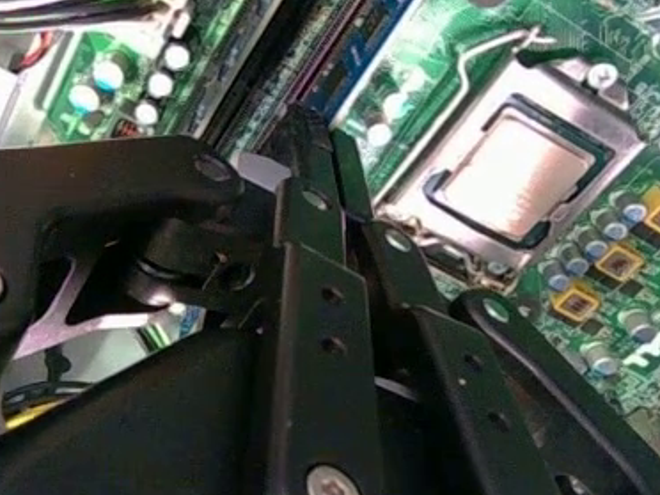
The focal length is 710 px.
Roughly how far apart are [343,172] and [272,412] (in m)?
0.082

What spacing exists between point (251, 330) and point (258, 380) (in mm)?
13

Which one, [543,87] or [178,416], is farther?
[543,87]

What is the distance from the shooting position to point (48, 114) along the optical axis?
0.188 m

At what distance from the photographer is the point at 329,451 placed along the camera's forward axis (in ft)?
0.237

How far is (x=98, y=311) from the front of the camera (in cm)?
11.3

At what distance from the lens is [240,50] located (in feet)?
0.511

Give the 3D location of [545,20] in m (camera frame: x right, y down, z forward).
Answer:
(0.053, -0.056, 0.174)

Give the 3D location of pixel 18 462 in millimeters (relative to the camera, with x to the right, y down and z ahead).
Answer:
(-28, 19, 62)

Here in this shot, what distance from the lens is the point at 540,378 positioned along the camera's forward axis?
0.378 ft

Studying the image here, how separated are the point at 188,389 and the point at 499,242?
5.69 inches

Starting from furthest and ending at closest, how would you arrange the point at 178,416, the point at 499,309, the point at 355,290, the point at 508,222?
the point at 508,222, the point at 499,309, the point at 355,290, the point at 178,416

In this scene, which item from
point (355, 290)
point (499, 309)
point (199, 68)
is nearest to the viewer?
point (355, 290)

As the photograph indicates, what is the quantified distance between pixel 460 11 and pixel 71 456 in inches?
5.65

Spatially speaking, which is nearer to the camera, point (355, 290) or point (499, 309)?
point (355, 290)

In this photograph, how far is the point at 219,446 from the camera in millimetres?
75

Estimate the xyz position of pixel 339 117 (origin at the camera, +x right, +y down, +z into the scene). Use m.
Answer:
(0.002, -0.034, 0.185)

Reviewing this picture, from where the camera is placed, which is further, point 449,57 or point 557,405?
point 449,57

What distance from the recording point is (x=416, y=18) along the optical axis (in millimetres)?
172

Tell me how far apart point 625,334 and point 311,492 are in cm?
19.6

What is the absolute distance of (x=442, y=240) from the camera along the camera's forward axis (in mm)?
209

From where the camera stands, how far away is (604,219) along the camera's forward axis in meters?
0.206

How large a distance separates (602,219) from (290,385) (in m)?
0.154
